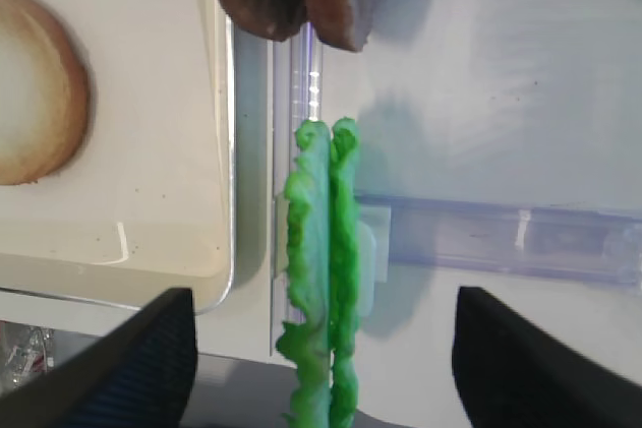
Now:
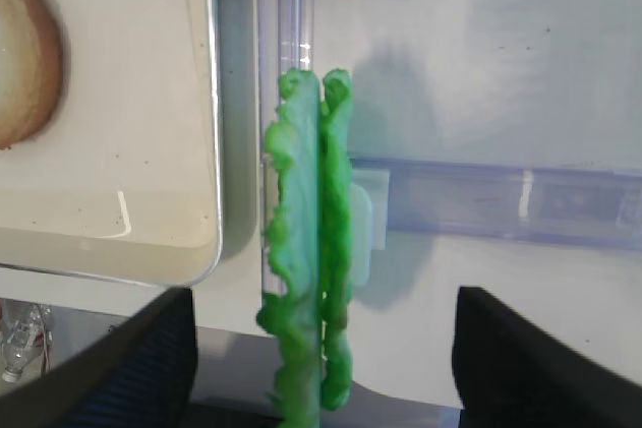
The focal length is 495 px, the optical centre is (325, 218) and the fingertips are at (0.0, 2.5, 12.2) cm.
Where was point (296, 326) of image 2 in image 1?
[311, 353]
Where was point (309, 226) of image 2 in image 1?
[323, 263]
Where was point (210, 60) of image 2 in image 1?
[228, 105]
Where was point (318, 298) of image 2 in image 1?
[328, 327]
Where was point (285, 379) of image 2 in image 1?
[300, 400]
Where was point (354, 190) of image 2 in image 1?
[360, 228]
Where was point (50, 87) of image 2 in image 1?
[76, 127]
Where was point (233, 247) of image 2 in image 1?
[242, 277]
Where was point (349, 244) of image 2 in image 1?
[357, 278]
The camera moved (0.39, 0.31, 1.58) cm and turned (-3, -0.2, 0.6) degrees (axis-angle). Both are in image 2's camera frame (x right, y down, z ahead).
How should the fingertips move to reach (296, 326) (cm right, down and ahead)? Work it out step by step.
Same point in image 1: (311, 353)
Lens distortion: small
With the camera's turn undone = (311, 353) rotated by (3, 0.2, -0.6) degrees = (314, 326)
Disparity in x = 314 - 296 = 18 px
Pixels from centre = 314 - 325 = -11 px
Depth = (focal length · move right - pixels from centre · move ahead) / disparity = (495 · 0.39 - (-11) · 1.58) / 18 = (193.05 - (-17.38)) / 18 = 210.43 / 18 = 11.7 cm
Right of the camera = (x - centre x) · depth / focal length = (296 - 325) · 11.7 / 495 = -0.7 cm
Down from the camera = (y - centre y) · depth / focal length = (326 - 218) · 11.7 / 495 = 2.6 cm
From the fingertips = (right, down, depth) - fingertips = (-0.7, 2.6, 11.7) - (0.0, 2.5, 12.2) = (-0.7, 0.1, -0.5) cm
Would closing now pinch that exact spot? yes
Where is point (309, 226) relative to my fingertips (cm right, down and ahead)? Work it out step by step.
Same point in image 1: (323, 263)
Lens distortion: small
With the camera's turn undone = (323, 263) rotated by (3, 0.2, -0.6) degrees = (325, 237)
Disparity in x = 325 - 309 = 16 px
Pixels from centre = 325 - 325 = 0 px
Depth = (focal length · move right - pixels from centre · move ahead) / disparity = (495 · 0.39 - 0 · 1.58) / 16 = (193.05 - 0) / 16 = 193.05 / 16 = 12.1 cm
Right of the camera = (x - centre x) · depth / focal length = (309 - 325) · 12.1 / 495 = -0.4 cm
Down from the camera = (y - centre y) · depth / focal length = (226 - 218) · 12.1 / 495 = 0.2 cm
From the fingertips = (right, down, depth) - fingertips = (-0.4, 0.2, 12.1) - (0.0, 2.5, 12.2) = (-0.4, -2.3, -0.1) cm
Would closing now pinch that exact spot? no
